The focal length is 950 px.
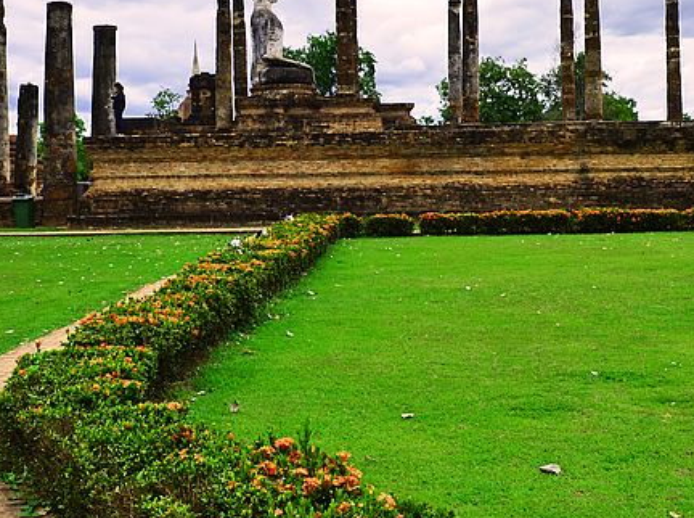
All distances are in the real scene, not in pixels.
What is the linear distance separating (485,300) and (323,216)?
9326 millimetres

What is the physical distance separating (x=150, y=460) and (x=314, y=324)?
478 cm

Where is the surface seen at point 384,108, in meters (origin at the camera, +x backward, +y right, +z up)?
(-35.14, 1.37, 5.59)

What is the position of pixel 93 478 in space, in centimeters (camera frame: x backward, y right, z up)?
(-394, -107, -92)

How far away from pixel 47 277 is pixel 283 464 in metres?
9.75

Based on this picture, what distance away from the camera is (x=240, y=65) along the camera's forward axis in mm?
39020

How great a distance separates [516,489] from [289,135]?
20.4m

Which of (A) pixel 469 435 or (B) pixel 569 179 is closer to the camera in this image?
(A) pixel 469 435

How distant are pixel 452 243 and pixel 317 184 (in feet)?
24.4

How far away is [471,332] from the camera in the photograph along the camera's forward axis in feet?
27.0

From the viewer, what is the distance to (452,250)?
631 inches

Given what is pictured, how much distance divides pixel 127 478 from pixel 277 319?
5.28 meters

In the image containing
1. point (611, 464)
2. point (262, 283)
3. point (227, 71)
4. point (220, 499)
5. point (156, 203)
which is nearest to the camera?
point (220, 499)

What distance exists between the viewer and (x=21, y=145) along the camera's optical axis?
1332 inches

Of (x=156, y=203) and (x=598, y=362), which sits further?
(x=156, y=203)

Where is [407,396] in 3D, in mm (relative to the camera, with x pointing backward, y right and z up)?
(-6099, 378, -874)

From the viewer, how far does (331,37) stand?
65.2m

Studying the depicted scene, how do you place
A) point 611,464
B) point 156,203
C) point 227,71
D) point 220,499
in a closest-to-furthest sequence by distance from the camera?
1. point 220,499
2. point 611,464
3. point 156,203
4. point 227,71

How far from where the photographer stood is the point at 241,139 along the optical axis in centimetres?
2425

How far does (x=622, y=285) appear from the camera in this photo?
11122 millimetres

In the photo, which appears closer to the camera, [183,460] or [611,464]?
[183,460]

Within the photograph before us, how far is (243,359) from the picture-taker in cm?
737

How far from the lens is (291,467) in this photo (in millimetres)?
3907
